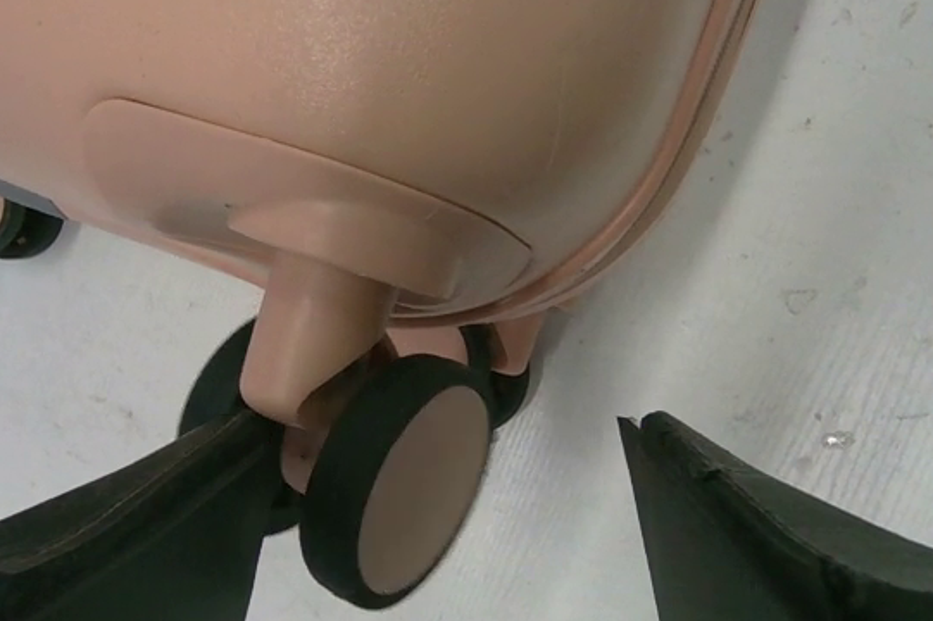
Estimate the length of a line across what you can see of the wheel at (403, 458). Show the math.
Real span: about 5.0 cm
Opposite edges: (336, 594), (453, 361)
Span in the image = sqrt((453 - 336)^2 + (594 - 361)^2) = 261 px
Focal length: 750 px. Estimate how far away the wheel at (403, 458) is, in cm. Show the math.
Depth = focal length * real span / span in the image = 750 * 5.0 / 261 = 14.4 cm
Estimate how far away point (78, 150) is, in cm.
13.2
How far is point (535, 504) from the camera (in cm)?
33.3
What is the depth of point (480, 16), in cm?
11.0
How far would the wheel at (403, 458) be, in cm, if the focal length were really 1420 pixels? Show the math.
Depth = focal length * real span / span in the image = 1420 * 5.0 / 261 = 27.2 cm
